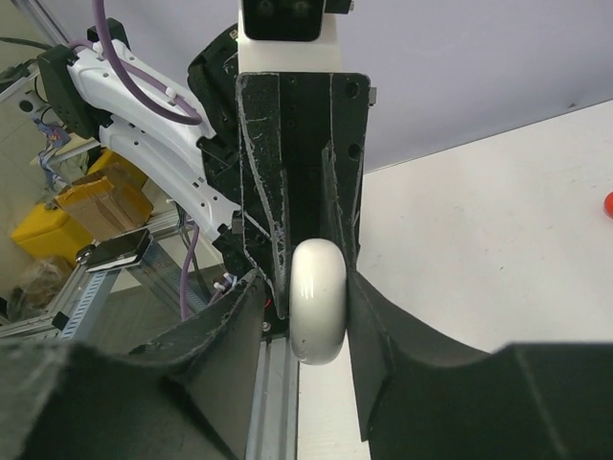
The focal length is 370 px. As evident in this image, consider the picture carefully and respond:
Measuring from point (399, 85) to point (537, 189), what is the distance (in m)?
0.310

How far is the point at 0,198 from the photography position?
2.383 m

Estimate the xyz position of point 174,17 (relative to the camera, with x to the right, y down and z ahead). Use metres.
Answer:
(-0.220, -0.355, 0.609)

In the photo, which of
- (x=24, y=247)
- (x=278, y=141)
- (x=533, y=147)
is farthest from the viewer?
(x=24, y=247)

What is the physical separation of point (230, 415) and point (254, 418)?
41.6 centimetres

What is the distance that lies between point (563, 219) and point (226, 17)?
1.933 ft

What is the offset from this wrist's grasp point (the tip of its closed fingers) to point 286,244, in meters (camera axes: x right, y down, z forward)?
(-0.008, -0.012, 0.019)

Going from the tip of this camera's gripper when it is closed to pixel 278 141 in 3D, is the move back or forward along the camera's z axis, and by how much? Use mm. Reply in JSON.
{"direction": "forward", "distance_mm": 36}

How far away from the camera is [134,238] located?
0.841 m

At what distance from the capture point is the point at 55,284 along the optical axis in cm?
233.2

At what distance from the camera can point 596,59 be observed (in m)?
0.653

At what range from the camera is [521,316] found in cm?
41.4

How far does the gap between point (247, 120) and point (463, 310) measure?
370mm

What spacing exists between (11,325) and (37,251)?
1990mm

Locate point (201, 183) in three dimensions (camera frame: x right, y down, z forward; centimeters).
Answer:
(-13.4, -6.2, 46.9)

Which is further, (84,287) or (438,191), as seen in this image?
(84,287)

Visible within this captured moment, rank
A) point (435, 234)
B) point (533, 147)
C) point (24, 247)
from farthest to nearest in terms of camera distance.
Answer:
1. point (24, 247)
2. point (533, 147)
3. point (435, 234)

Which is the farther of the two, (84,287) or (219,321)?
(84,287)

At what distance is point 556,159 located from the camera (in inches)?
22.13

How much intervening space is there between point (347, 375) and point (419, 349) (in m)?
0.399

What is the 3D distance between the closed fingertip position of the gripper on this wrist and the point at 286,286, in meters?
0.014

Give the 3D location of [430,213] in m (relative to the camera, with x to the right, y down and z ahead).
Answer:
(0.191, -0.030, 0.581)

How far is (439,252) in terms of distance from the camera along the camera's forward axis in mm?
521

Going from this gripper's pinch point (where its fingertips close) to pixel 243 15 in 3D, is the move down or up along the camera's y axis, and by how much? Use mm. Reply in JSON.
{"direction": "up", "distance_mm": 128}

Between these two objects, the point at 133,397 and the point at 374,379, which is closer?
the point at 133,397

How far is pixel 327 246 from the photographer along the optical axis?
0.455 feet

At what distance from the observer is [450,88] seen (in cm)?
69.5
